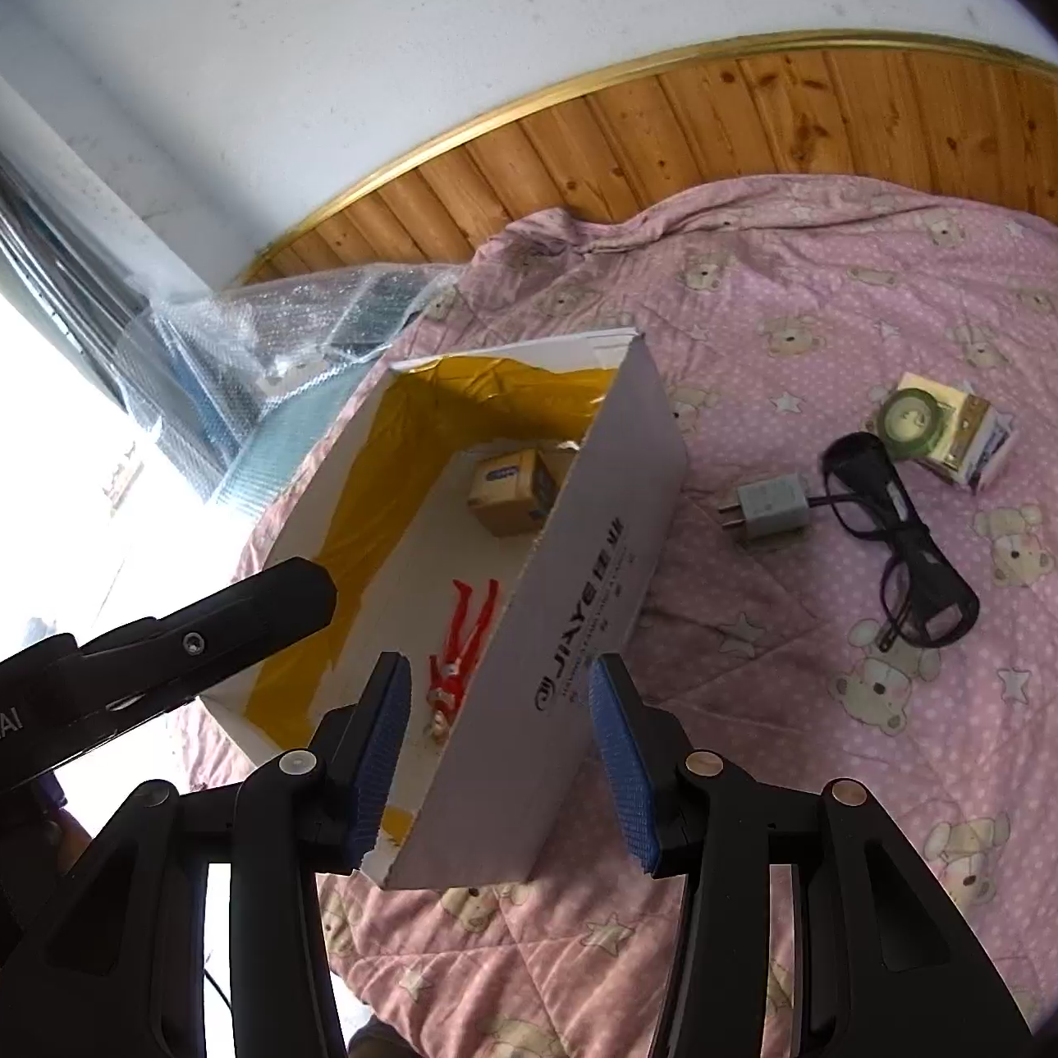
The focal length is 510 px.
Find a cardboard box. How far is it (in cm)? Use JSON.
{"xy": [512, 492], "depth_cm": 35.8}
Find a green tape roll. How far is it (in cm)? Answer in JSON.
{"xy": [909, 422], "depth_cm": 22.8}
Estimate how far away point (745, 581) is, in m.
0.281
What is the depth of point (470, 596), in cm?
38.3
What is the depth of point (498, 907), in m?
0.244
